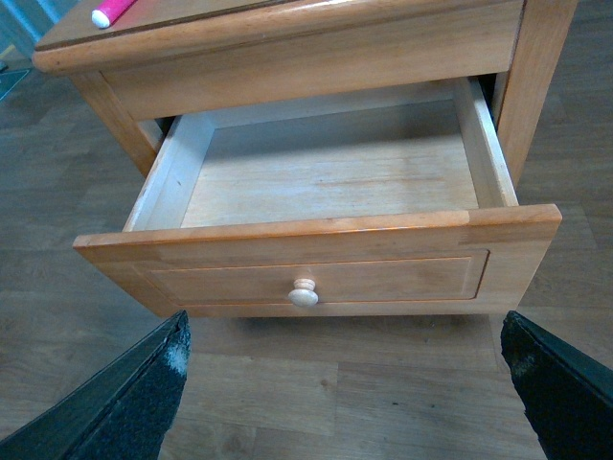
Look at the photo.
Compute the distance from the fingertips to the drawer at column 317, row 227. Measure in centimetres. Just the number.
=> 18
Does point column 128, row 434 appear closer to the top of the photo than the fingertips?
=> no
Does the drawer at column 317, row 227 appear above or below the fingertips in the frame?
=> above
